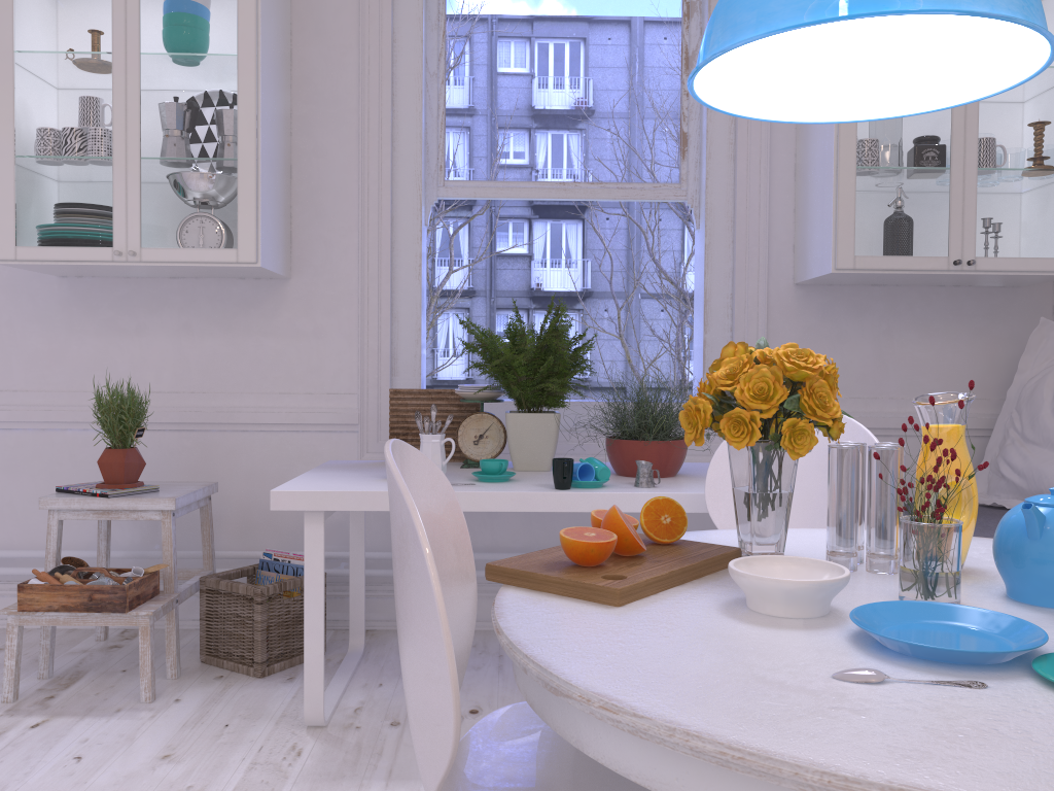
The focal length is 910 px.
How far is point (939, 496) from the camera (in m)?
1.10
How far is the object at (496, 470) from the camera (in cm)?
248.1
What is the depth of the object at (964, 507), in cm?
136.1
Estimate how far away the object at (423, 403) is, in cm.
296.5
